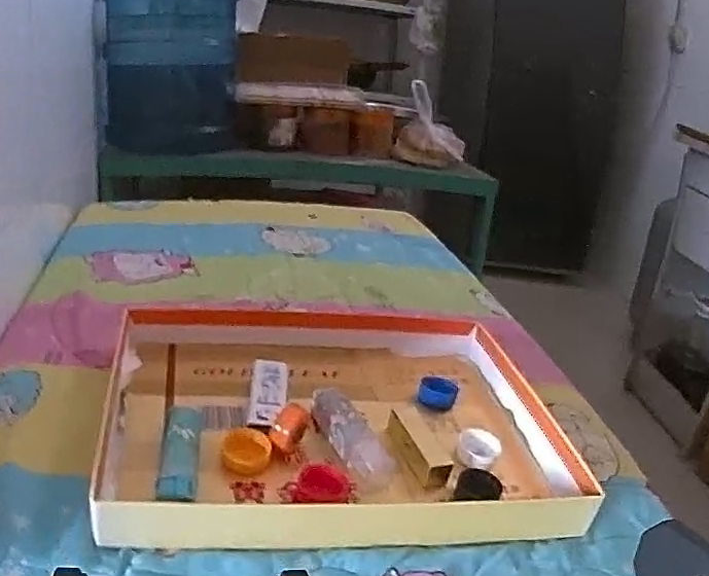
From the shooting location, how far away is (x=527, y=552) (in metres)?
0.34

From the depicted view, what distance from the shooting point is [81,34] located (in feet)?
2.98

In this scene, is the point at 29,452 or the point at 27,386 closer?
the point at 29,452

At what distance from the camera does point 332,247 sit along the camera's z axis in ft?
2.57

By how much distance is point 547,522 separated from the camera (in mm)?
351

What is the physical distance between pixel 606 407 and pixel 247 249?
1.25 metres

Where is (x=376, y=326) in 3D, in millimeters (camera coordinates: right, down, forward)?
(18, 32, 532)

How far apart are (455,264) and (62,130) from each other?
54.1cm

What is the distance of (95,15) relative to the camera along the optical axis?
3.372ft

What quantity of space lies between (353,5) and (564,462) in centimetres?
206.2

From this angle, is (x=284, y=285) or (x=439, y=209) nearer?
(x=284, y=285)

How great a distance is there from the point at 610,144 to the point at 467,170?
1363 mm

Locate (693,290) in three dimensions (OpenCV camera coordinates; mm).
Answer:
(935, -42, 1571)

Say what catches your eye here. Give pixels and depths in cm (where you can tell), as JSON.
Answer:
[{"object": "clear plastic bottle", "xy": [353, 433]}, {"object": "teal tube", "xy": [178, 454], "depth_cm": 34.9}, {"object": "orange cap", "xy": [245, 451], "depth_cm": 37.4}, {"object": "shallow cardboard tray", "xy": [343, 523], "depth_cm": 31.3}, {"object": "tan box", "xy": [420, 445], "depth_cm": 39.2}, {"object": "blue water jug", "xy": [170, 58]}]

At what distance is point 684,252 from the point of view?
1543 millimetres

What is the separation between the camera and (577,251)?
8.211ft

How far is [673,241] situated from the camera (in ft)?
5.21

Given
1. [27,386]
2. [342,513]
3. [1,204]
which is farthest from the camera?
[1,204]
